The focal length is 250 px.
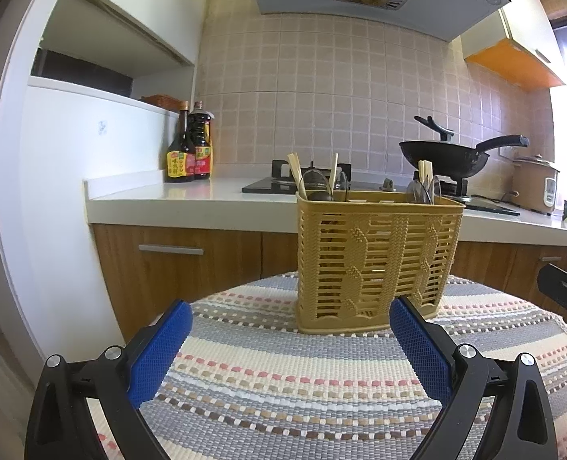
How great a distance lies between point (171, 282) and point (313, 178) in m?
0.43

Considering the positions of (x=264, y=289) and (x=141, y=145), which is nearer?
(x=264, y=289)

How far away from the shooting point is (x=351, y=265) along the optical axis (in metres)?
0.23

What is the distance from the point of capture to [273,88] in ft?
2.88

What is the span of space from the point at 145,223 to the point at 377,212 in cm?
40.0

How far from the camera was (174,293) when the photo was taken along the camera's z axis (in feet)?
1.52

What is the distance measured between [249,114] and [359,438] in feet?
3.34

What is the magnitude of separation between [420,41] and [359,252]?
3.819 feet

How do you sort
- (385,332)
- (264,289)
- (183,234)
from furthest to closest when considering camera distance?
(183,234), (264,289), (385,332)

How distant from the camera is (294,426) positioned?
0.14m

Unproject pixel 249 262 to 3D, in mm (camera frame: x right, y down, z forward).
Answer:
(-60, 58, 428)

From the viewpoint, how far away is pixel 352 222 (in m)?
0.21

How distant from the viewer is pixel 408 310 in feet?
0.29

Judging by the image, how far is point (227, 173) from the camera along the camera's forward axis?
98.2 centimetres

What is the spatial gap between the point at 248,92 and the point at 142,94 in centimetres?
51.4

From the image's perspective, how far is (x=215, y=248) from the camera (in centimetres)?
42.4

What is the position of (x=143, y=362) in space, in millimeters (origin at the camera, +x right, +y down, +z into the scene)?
(-48, 45, 65)

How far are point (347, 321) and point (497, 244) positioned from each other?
429 millimetres

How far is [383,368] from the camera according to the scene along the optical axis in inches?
7.70

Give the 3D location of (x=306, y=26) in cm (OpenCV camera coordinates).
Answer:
(9.1, -87.0, 78.5)

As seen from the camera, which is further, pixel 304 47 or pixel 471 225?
pixel 304 47

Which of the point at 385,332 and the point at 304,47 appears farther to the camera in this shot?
the point at 304,47

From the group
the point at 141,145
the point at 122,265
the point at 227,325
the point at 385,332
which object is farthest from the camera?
the point at 141,145
